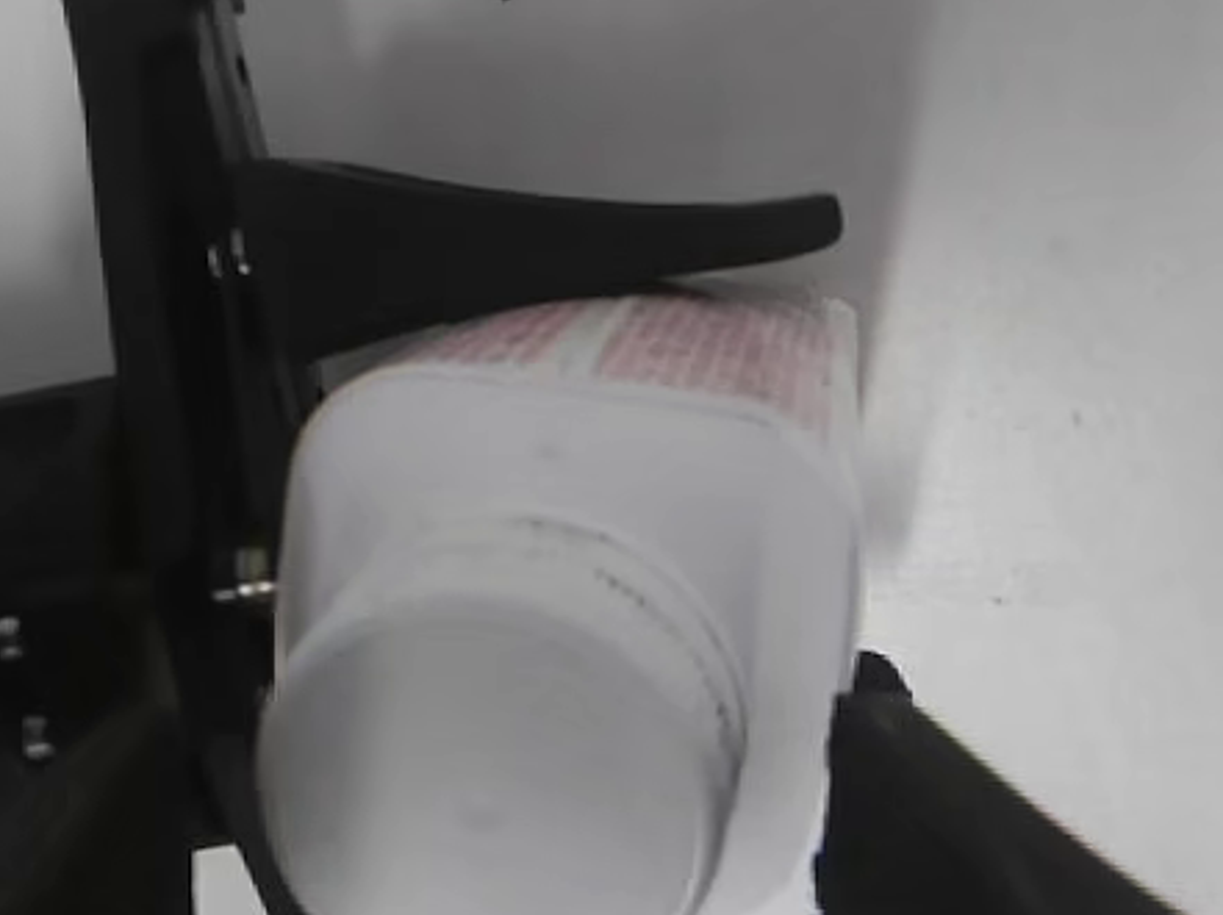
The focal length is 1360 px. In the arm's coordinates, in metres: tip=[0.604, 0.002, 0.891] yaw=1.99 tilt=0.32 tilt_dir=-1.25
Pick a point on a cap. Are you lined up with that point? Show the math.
Cap: pixel (503, 791)
Going straight down, the gripper lands at: (509, 801)
Gap right in the image ≈ 0.004 m
Gap up in the image ≈ 0.010 m
Image right, in the arm's axes = (cos(yaw), sin(yaw)) = (cos(1.99), sin(1.99)) = (-0.407, 0.913)
Image up, in the arm's axes = (-sin(yaw), cos(yaw)) = (-0.913, -0.407)
Move = gap right × image right + gap up × image up = 0.004 × (-0.407, 0.913) + 0.010 × (-0.913, -0.407) = (-0.011, 0.000) m
Target = tip + move = (0.604, 0.002) + (-0.011, 0.000) = (0.593, 0.002) m
Length of the move = √((-0.011)² + 0.000²) = 0.011 m
Lined up (within 0.02 m)? 0.011 < 0.02, so yes
